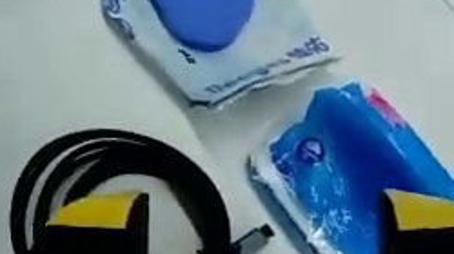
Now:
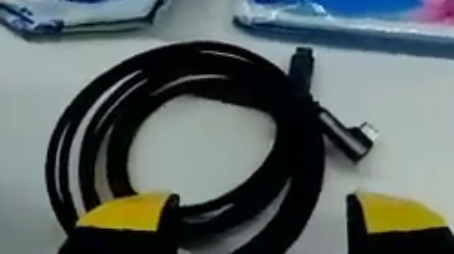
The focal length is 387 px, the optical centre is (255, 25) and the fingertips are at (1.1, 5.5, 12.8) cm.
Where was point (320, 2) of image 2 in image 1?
[315, 212]
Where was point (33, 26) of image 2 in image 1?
[115, 14]
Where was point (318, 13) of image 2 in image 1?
[308, 219]
